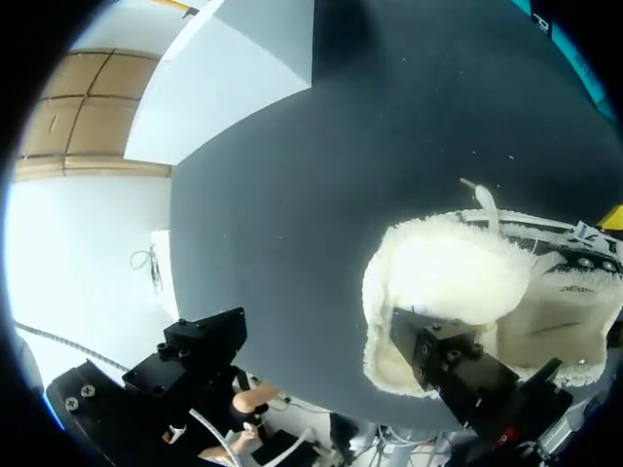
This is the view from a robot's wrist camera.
**how about the spot at column 185, row 335, is it farther than 10cm from the camera**
Nope

**please estimate depth for the spot at column 144, row 191
(in centimetres)**
90.5

**For this image, is the spot at column 143, row 168 less than 170cm away from the camera?**
Yep

**Which of these two is further from the camera: the spot at column 476, row 151, the spot at column 340, row 81?**
spot at column 340, row 81

**Please tell me the depth of the spot at column 260, row 285 as seen from the camera. (in centimetres)**
23.5

**How far off is the spot at column 301, row 83 from whoever took this picture? (in centimetres)**
19.0

